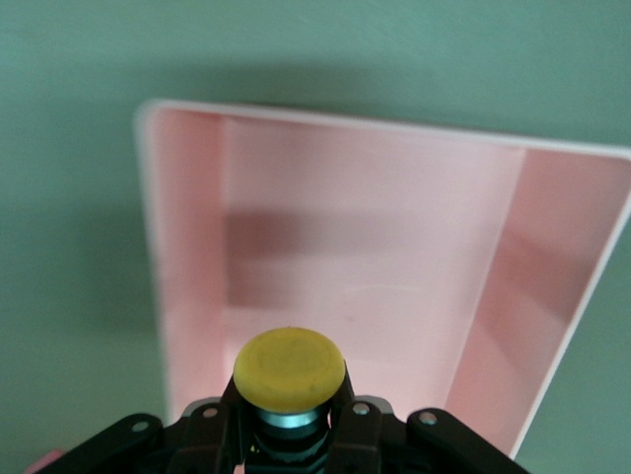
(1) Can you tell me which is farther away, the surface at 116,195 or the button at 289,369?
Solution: the surface at 116,195
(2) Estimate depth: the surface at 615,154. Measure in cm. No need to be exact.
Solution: about 17 centimeters
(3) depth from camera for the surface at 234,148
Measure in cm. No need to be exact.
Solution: about 28 centimeters
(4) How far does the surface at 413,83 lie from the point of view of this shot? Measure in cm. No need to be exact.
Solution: about 26 centimeters
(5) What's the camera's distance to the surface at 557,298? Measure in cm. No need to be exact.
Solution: about 22 centimeters
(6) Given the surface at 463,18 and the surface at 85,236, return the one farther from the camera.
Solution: the surface at 85,236
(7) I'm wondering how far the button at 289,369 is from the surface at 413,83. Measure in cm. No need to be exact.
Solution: about 21 centimeters
